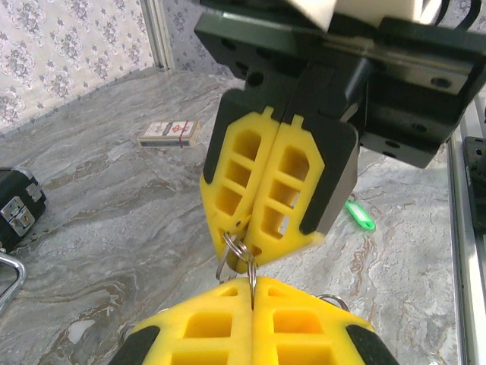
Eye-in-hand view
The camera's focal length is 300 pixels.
If we want the gripper farther from the shiny metal handle, do we nudge it right or left? Answer: right
If someone slid the shiny metal handle over to the black case @ [23, 198], would it travel up or down in the frame? Answer: up
Along the horizontal axis, does the black case @ [23, 198] sit right of the gripper? Answer: nope
